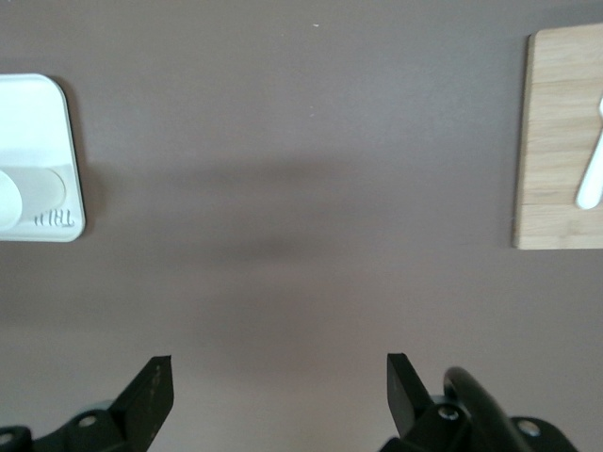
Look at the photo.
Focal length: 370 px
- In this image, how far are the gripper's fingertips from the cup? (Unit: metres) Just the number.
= 0.435
